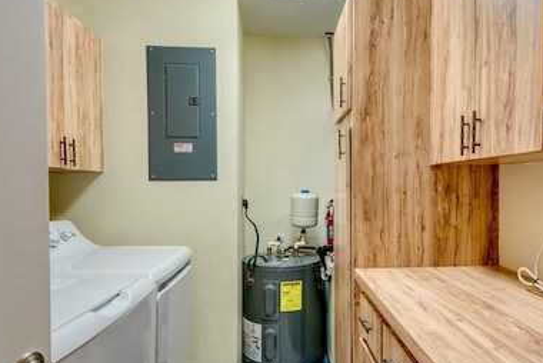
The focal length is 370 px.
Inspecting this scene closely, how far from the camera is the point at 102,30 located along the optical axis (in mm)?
2208

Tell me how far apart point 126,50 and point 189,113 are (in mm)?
541

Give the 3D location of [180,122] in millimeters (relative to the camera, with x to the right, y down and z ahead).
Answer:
(-576, -359, 2263)

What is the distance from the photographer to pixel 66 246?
1.73 meters

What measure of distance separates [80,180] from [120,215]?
32cm

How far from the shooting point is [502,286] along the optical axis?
142 centimetres

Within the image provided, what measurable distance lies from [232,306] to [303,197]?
967 millimetres

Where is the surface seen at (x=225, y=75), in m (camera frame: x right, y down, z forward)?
(-0.31, -0.65, 2.34)

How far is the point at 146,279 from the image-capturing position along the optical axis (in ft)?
4.36

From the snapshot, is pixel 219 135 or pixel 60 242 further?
pixel 219 135

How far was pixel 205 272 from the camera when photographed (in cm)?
224

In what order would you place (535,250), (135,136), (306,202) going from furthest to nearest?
(306,202) → (135,136) → (535,250)

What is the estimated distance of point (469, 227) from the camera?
1.76 m

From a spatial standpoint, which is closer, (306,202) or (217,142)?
(217,142)

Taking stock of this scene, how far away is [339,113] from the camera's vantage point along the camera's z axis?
6.68ft

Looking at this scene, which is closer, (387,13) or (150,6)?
(387,13)

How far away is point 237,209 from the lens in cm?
241

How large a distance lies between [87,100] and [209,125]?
0.72 metres

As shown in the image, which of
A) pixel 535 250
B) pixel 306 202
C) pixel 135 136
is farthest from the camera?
pixel 306 202

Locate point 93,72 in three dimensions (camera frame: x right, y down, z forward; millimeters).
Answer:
(-1049, -634, 2083)

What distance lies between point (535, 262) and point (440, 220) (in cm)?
34

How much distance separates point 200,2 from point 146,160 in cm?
102

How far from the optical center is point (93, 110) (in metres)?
2.06
